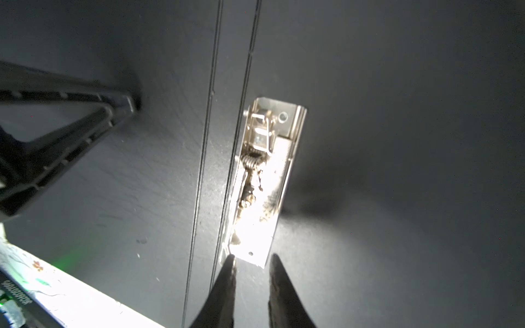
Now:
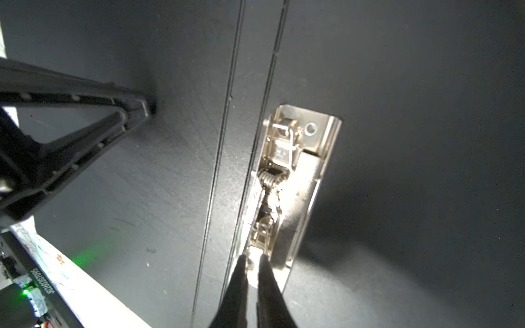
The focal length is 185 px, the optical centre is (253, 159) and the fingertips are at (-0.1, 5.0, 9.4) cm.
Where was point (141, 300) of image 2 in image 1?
[133, 291]
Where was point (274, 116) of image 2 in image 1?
[252, 107]
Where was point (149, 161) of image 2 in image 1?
[136, 155]
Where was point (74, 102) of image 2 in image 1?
[62, 99]
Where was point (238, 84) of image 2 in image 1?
[219, 80]
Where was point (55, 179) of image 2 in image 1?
[46, 174]
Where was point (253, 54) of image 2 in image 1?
[231, 53]
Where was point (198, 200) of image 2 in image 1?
[187, 187]
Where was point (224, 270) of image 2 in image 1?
[215, 249]
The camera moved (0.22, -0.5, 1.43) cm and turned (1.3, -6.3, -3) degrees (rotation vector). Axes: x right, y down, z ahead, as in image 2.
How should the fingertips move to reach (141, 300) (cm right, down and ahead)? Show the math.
In image 1: (133, 291)
Lens distortion: small
Corrected for the turn = (133, 291) rotated by (-1.3, 6.3, 3) degrees = (152, 283)
Parallax in y = 283 − 300 = -17 px
Pixels from centre = 283 − 159 = 124 px
Depth = (focal length × move down − pixels from centre × move ahead) / parallax = (185 × (-0.5) − 124 × 1.43) / (-17) = (-92.5 − 177.32) / (-17) = -269.82 / (-17) = 15.9 cm
Right of the camera ≈ -9.6 cm
Down from the camera ≈ 11.4 cm
Offset = (right, down, depth) − fingertips = (-9.6, 11.4, 15.9) − (-0.1, 5.0, 9.4) = (-9.5, 6.4, 6.5) cm
Between the fingers? no
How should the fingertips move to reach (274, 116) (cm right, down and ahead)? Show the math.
In image 1: (252, 107)
Lens distortion: small
Corrected for the turn = (252, 107) rotated by (-1.3, 6.3, 3) degrees = (275, 112)
Parallax in y = 112 − 116 = -4 px, too small to triangulate
Depth by eye ≈ 8.7 cm
Right of the camera = (x − centre x) × depth / focal length = (274 − 253) × 8.7 / 185 = 1.0 cm
Down from the camera = (y − centre y) × depth / focal length = (116 − 159) × 8.7 / 185 = -2.0 cm
Offset = (right, down, depth) − fingertips = (1.0, -2.0, 8.7) − (-0.1, 5.0, 9.4) = (1.1, -7.0, -0.7) cm
Between the fingers? no
